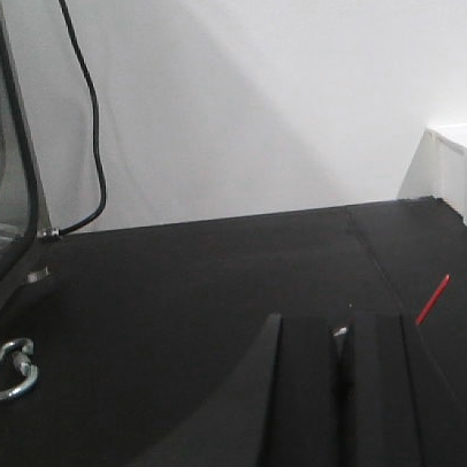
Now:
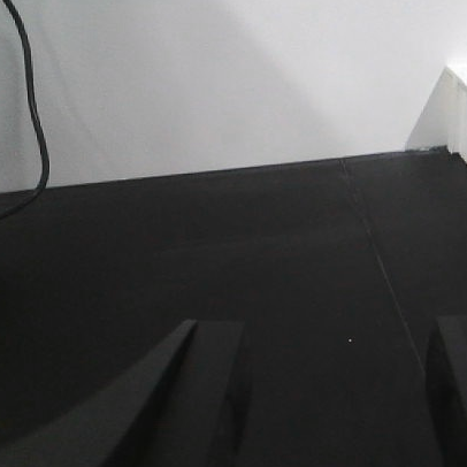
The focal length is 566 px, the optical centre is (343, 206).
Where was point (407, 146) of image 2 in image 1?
[399, 196]
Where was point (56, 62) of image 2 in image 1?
[117, 125]
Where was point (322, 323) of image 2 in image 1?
[328, 298]
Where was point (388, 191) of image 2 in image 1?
[383, 223]
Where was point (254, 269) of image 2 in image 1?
[272, 271]
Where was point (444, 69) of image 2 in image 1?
[425, 130]
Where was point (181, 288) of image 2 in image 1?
[212, 283]
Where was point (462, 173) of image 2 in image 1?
[445, 211]
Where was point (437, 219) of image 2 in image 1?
[424, 236]
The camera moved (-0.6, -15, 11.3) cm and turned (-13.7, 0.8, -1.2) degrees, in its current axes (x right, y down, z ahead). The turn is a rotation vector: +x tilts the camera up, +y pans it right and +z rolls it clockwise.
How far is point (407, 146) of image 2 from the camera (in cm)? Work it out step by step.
Same point in image 1: (399, 196)
Lens distortion: small
Corrected for the turn = (399, 196) rotated by (13.7, -0.8, 1.2) degrees = (394, 59)
Parallax in y = 59 - 146 = -87 px
Pixels from centre = 59 - 206 = -147 px
Depth = (focal length * move down - pixels from centre * move ahead) / parallax = (566 * (-15) - (-147) * 11.3) / (-87) = (-8490 - (-1661.1)) / (-87) = -6828.9 / (-87) = 78.5 cm
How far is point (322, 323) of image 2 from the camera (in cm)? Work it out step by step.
Same point in image 1: (328, 298)
Lens distortion: small
Corrected for the turn = (328, 298) rotated by (13.7, -0.8, 1.2) degrees = (320, 161)
Parallax in y = 161 - 323 = -162 px
Pixels from centre = 161 - 206 = -45 px
Depth = (focal length * move down - pixels from centre * move ahead) / parallax = (566 * (-15) - (-45) * 11.3) / (-162) = (-8490 - (-508.5)) / (-162) = -7981.5 / (-162) = 49.3 cm
